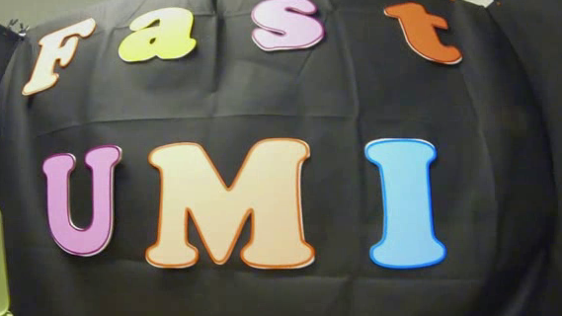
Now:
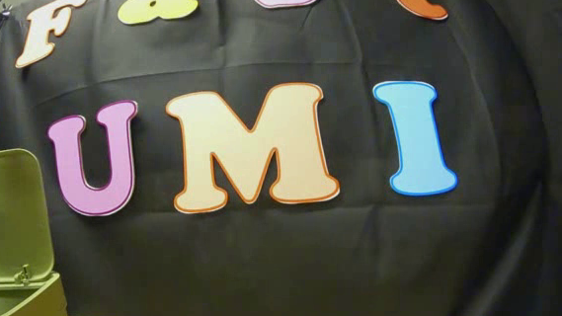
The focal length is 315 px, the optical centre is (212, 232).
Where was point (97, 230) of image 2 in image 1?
[77, 269]
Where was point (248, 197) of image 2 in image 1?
[218, 257]
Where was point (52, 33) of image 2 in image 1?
[58, 62]
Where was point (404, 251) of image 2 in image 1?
out of view
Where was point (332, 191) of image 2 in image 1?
[306, 258]
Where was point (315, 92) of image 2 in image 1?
[302, 149]
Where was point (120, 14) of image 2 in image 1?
[120, 49]
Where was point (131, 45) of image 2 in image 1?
[127, 85]
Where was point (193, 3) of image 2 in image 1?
[191, 43]
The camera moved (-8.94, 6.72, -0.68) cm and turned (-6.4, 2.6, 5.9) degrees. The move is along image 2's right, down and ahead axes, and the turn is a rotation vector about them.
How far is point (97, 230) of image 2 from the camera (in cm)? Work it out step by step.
Same point in image 1: (77, 269)
Lens distortion: too large to triangulate
Depth by eye ≈ 74.0 cm
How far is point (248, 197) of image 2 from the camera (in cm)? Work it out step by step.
Same point in image 1: (218, 257)
Lens distortion: too large to triangulate
Depth by eye ≈ 64.9 cm
